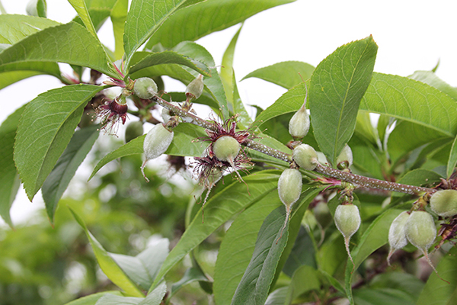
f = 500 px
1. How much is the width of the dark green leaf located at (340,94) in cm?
1.9
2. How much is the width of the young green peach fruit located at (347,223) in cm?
0.9
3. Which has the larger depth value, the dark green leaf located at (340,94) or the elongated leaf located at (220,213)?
elongated leaf
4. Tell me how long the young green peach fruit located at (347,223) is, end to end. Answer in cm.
2.2
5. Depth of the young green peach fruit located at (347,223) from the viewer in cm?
18.3
